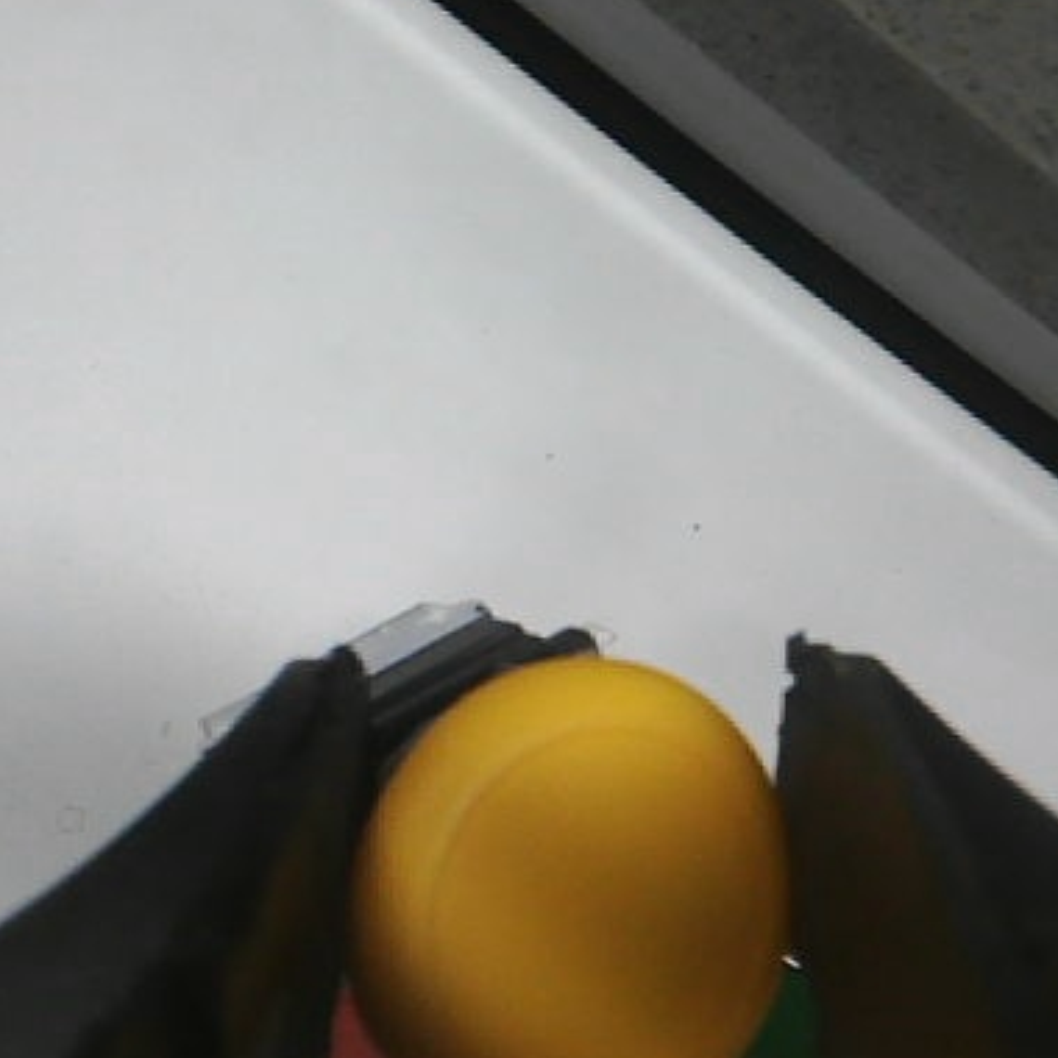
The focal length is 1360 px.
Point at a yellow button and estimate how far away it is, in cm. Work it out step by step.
Position in the image: (572, 900)
Endpoints: (354, 907), (786, 907)
Apparent span = 786 - 354 = 432 px
Real span ~ 3.5 cm
Distance from the camera = focal length * real span / apparent span = 1360 * 3.5 / 432 = 11.0 cm
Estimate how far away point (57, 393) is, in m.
0.302
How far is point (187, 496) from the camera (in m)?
0.308
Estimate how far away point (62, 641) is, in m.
0.292
